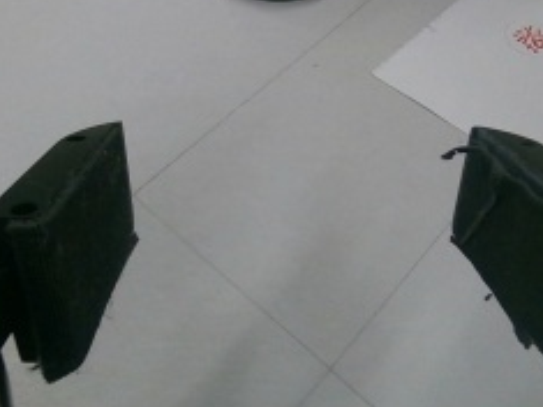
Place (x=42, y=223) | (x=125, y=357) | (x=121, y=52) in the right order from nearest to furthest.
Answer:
(x=42, y=223) < (x=125, y=357) < (x=121, y=52)

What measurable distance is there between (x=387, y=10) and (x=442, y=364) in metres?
0.16

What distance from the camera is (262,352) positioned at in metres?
0.15

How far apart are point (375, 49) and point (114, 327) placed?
156 mm

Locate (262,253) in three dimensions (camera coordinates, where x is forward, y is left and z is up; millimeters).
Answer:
(170, 3, -17)

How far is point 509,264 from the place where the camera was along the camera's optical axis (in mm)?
95

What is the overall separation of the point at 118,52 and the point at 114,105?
3.2 centimetres

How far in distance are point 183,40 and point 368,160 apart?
10.2 cm

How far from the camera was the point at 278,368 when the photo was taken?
15.0cm

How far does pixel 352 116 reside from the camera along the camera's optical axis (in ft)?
0.66

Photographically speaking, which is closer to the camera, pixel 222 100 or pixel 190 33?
pixel 222 100

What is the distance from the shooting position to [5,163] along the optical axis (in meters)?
0.19

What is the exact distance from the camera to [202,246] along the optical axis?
0.564 ft

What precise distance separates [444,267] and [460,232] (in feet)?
0.18

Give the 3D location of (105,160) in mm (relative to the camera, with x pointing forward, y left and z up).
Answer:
(98, 33, 8)

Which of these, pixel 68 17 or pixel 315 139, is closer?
pixel 315 139

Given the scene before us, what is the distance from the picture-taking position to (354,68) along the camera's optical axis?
0.21 meters

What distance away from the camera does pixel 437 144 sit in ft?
0.63

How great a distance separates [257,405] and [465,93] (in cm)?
14.5

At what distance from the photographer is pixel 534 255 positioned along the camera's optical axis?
0.287 ft

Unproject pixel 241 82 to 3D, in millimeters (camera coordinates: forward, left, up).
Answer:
(212, 13, 51)

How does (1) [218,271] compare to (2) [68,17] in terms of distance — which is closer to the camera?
(1) [218,271]

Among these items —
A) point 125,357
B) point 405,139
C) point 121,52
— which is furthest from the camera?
point 121,52
